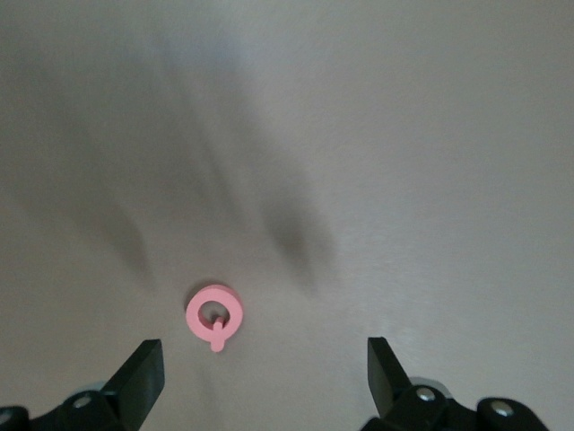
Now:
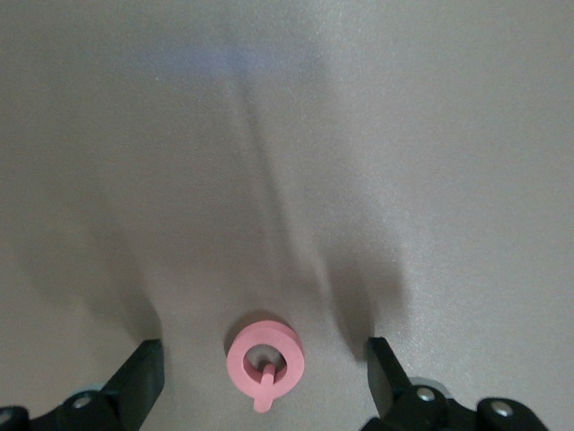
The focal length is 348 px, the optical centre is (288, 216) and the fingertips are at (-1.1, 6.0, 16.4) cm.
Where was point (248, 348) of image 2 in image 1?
[201, 305]
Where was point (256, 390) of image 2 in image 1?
[211, 335]
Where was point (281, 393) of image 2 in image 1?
[229, 335]
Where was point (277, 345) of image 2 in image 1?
[221, 300]
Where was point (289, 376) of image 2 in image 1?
[232, 322]
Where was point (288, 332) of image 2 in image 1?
[228, 290]
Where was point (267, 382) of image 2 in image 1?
[218, 328]
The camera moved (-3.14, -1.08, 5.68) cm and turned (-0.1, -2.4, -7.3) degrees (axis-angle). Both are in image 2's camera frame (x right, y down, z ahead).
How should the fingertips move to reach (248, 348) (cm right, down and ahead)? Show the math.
Match in image 1: (201, 305)
Lens distortion: small
With the camera's turn undone = (201, 305) rotated by (0.1, 2.4, 7.3) degrees = (206, 293)
Disparity in y = 293 - 348 = -55 px
Pixels from centre = 293 - 216 = 77 px
Depth = (focal length * move down - pixels from centre * move ahead) / disparity = (348 * (-1.08) - 77 * 5.68) / (-55) = (-375.84 - 437.36) / (-55) = -813.2 / (-55) = 14.8 cm
Right of the camera = (x - centre x) * depth / focal length = (248 - 288) * 14.8 / 348 = -1.7 cm
Down from the camera = (y - centre y) * depth / focal length = (348 - 216) * 14.8 / 348 = 5.6 cm
From the fingertips = (right, down, depth) - fingertips = (-1.7, 5.6, 14.8) - (-1.1, 6.0, 16.4) = (-0.6, -0.4, -1.6) cm
Between the fingers? yes
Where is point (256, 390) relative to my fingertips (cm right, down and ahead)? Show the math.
Match in image 1: (211, 335)
Lens distortion: small
With the camera's turn undone = (211, 335) rotated by (0.1, 2.4, 7.3) degrees = (212, 324)
Disparity in y = 324 - 390 = -66 px
Pixels from centre = 324 - 216 = 108 px
Depth = (focal length * move down - pixels from centre * move ahead) / disparity = (348 * (-1.08) - 108 * 5.68) / (-66) = (-375.84 - 613.44) / (-66) = -989.28 / (-66) = 15.0 cm
Right of the camera = (x - centre x) * depth / focal length = (256 - 288) * 15.0 / 348 = -1.4 cm
Down from the camera = (y - centre y) * depth / focal length = (390 - 216) * 15.0 / 348 = 7.5 cm
From the fingertips = (right, down, depth) - fingertips = (-1.4, 7.5, 15.0) - (-1.1, 6.0, 16.4) = (-0.3, 1.5, -1.4) cm
Between the fingers? maybe
